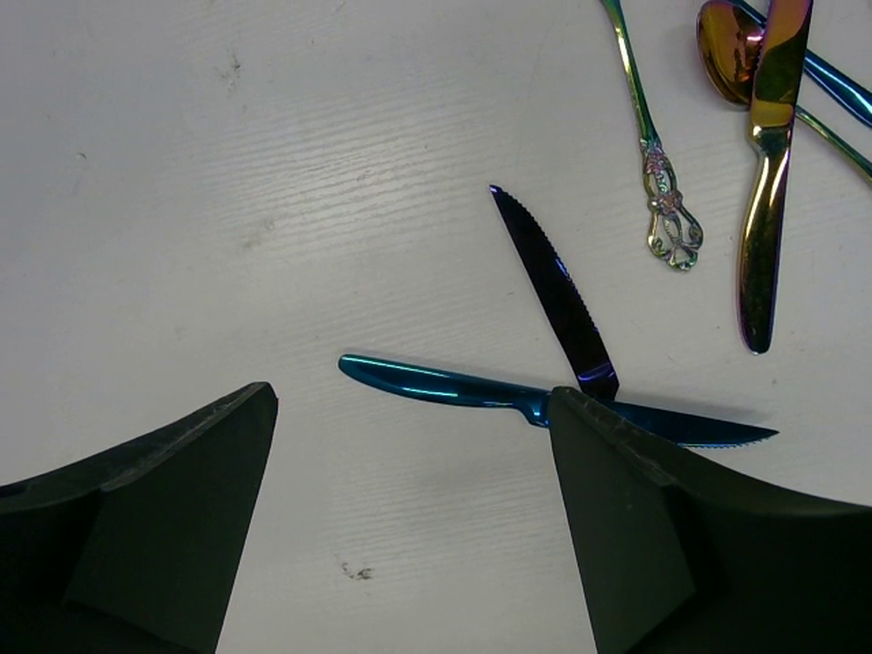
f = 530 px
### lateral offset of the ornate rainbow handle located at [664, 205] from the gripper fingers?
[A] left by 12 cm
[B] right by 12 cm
B

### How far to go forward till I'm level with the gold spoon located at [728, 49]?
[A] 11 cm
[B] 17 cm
B

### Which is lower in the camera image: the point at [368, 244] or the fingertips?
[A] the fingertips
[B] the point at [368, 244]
A

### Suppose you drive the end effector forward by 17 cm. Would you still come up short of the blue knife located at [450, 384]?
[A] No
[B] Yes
A

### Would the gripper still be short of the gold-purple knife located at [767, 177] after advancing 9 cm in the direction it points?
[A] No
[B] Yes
B

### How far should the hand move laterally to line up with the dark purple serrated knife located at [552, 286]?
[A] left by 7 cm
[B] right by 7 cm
B

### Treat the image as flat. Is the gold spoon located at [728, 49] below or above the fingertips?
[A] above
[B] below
A

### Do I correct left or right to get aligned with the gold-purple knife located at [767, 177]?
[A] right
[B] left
A

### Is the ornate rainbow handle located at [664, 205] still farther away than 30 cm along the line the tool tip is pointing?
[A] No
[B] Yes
A

